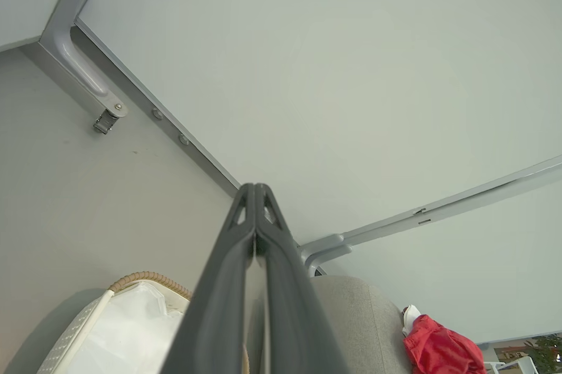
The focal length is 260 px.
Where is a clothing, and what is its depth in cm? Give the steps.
Pixel: (444, 354)
Edges: (404, 344), (475, 344)
Size in the image = 475 - 404 = 71 px
True size ≈ 13.7 cm
Distance = focal length × true size / size in the image = 260 × 13.7 / 71 = 50.2 cm
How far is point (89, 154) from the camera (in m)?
0.569
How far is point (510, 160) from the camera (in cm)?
62.6
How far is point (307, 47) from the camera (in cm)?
55.5
